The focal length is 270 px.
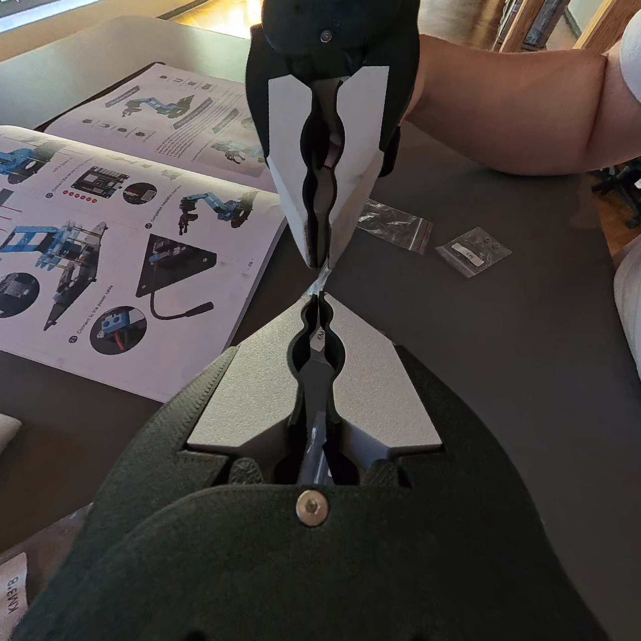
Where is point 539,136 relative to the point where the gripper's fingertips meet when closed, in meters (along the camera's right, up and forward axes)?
(0.215, 0.166, 0.111)

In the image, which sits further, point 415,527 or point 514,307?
point 514,307

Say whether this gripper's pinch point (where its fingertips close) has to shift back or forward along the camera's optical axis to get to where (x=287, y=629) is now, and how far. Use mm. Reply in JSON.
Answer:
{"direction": "back", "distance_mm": 115}

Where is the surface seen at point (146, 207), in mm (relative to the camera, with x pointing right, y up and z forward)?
(-141, 92, 217)

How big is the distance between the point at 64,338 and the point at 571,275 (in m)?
0.396

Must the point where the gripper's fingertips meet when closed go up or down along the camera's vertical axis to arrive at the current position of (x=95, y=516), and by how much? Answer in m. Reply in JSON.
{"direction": "down", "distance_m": 0.053}

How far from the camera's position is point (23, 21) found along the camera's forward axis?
222.6 centimetres

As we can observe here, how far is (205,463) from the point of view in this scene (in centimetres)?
6.1

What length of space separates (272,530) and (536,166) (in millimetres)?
398

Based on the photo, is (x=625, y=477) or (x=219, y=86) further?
(x=219, y=86)

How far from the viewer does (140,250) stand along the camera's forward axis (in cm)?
20.4

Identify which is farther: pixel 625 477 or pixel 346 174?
pixel 625 477

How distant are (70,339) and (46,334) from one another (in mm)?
17

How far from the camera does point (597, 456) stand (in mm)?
164

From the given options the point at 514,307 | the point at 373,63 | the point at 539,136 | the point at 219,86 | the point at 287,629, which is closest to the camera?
the point at 287,629

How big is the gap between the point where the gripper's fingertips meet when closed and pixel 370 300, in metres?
0.067

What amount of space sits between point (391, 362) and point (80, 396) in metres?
0.183

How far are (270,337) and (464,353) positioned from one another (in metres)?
0.152

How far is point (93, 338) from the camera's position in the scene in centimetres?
17.7

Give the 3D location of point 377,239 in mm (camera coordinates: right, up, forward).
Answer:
(51, 73, 241)

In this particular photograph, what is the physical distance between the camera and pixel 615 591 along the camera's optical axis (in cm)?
13.3

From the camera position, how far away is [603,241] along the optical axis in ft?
0.863

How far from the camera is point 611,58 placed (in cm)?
23.9

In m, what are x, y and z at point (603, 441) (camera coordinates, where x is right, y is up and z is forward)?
(0.177, -0.076, 0.168)

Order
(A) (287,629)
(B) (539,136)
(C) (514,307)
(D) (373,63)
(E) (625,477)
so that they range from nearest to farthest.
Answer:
1. (A) (287,629)
2. (D) (373,63)
3. (E) (625,477)
4. (C) (514,307)
5. (B) (539,136)

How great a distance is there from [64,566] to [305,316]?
3.58 inches

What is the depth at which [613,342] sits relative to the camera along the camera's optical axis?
0.205 meters
